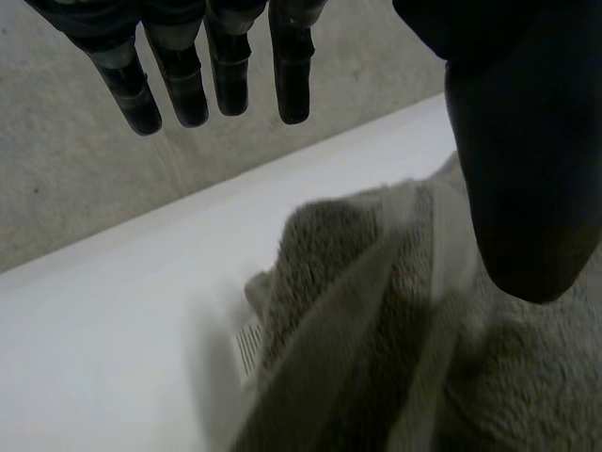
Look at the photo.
### Looking at this photo, what's the depth of pixel (198, 190)? Give it in cm. Format: JSON
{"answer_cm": 68.5}

### Which has the larger distance to the camera, pixel (106, 302) or pixel (121, 137)? Format: JSON
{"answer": "pixel (121, 137)"}

### Next, the distance between pixel (292, 153) and pixel (39, 273). Give it in cm. Format: JSON
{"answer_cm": 46.8}

